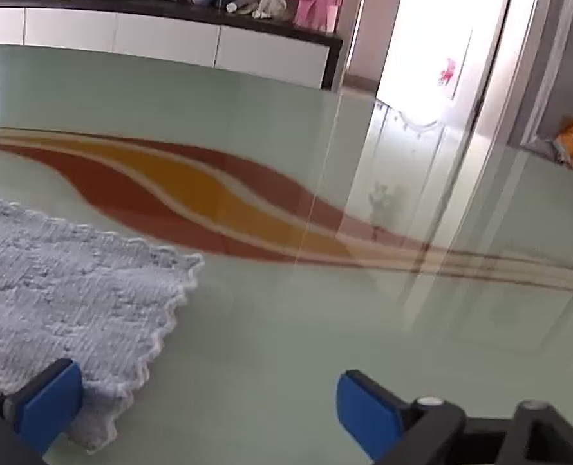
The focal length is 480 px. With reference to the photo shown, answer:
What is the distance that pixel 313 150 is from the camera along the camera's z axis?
39.9 centimetres

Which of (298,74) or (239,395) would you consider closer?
(239,395)

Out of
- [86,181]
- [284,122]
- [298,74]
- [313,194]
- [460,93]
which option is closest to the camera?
[86,181]

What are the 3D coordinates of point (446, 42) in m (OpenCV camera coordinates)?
(0.859, -0.989, 2.270)

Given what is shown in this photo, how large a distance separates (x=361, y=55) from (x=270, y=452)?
285.7 cm

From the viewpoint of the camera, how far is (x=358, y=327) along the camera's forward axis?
217 mm

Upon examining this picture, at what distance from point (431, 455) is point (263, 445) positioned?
3.61 inches

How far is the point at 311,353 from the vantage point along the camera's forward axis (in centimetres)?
19.5

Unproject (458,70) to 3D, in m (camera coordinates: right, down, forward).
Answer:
(0.887, -0.821, 2.225)

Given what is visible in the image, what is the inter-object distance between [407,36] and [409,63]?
163 millimetres

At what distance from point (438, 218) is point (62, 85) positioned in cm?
37.2

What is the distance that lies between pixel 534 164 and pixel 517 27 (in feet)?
5.383

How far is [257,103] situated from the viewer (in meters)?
0.486

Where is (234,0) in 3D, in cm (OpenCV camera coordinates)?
(-17.3, -90.6, 170.0)

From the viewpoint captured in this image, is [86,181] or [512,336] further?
[86,181]

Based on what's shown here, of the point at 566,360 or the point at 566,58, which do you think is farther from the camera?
the point at 566,58

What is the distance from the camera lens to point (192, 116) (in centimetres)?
40.9

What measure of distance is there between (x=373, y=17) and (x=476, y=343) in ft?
8.908

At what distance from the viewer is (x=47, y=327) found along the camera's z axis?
0.464 feet

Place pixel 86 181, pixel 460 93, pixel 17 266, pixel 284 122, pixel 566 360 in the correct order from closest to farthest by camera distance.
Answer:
1. pixel 17 266
2. pixel 566 360
3. pixel 86 181
4. pixel 284 122
5. pixel 460 93

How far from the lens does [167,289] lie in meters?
0.180

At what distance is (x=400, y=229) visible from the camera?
0.312 metres

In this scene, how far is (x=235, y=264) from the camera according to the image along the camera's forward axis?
0.236 metres
